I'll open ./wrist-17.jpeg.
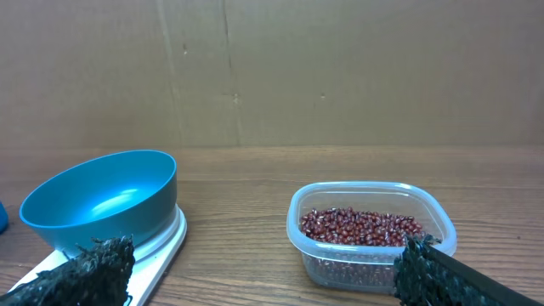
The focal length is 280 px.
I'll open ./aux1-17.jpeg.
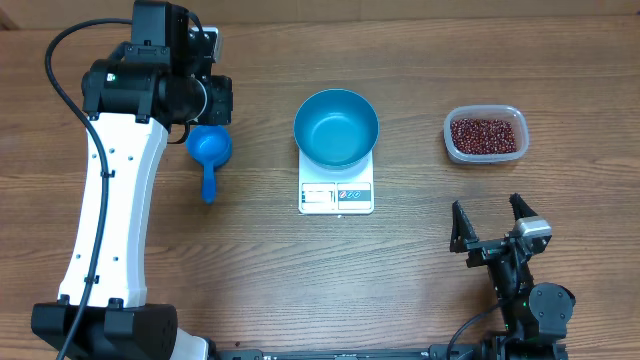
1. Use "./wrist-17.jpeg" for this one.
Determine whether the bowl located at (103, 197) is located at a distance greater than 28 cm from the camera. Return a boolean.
True
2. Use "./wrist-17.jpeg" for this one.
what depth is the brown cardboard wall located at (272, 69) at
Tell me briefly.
Roughly 58 cm.
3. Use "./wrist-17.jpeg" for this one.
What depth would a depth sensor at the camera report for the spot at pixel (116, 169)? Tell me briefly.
40 cm from the camera.
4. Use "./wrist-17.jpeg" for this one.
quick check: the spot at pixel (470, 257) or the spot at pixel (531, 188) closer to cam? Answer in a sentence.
Pretty sure it's the spot at pixel (470, 257).
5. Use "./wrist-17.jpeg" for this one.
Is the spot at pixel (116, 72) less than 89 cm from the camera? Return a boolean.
True
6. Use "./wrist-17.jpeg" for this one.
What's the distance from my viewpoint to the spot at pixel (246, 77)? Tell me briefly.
Roughly 60 cm from the viewpoint.
